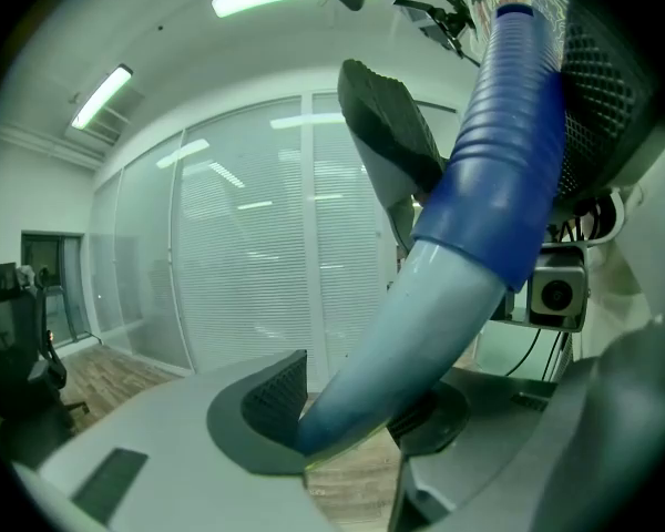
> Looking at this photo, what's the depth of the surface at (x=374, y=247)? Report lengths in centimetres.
Roughly 114 centimetres.
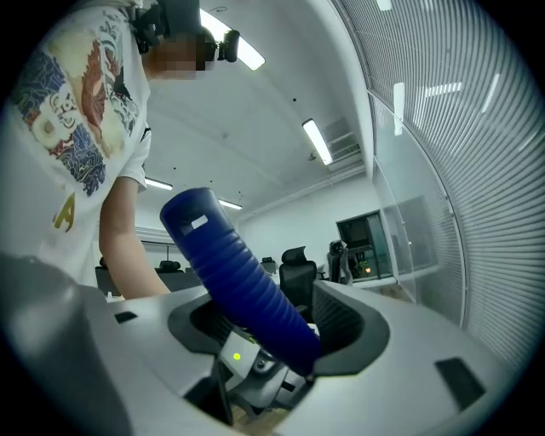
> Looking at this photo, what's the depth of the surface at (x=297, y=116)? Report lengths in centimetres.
Roughly 226 centimetres.
